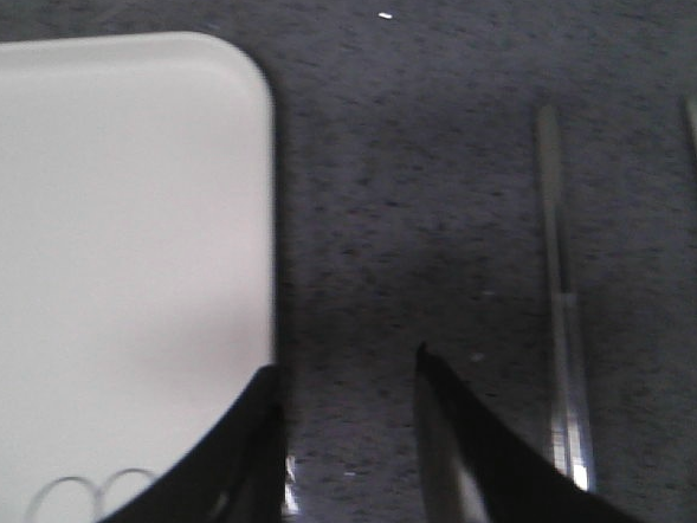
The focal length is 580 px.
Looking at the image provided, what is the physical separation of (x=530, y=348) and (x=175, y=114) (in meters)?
0.162

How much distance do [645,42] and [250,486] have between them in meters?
0.239

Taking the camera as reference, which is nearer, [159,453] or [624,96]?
[159,453]

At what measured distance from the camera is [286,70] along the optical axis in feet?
0.754

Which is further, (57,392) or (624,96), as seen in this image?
(624,96)

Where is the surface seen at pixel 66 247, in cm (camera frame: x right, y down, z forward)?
(-10.5, -0.5, 21.8)

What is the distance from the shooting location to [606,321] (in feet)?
0.735

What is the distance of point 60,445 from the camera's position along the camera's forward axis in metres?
0.210

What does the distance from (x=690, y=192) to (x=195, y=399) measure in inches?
8.07

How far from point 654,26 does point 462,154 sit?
0.096m

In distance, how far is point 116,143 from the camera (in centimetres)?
22.2

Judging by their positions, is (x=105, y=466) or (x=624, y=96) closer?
(x=105, y=466)

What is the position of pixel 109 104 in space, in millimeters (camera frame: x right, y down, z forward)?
(-92, -60, 223)

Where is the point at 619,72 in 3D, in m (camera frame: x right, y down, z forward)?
(0.109, -0.076, 0.235)

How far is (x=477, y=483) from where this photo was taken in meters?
0.073

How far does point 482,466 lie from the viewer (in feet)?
0.251

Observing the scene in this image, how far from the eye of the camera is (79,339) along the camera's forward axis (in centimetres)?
21.5

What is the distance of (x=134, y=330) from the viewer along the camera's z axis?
8.49 inches

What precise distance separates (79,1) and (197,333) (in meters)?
0.138

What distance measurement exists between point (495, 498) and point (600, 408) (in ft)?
0.562

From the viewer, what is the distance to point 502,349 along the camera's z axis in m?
0.221
